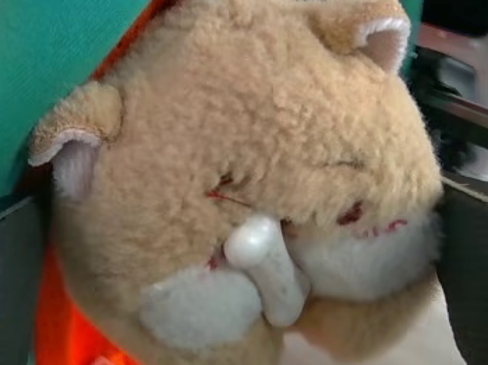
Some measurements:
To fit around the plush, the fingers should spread 0.07 metres.
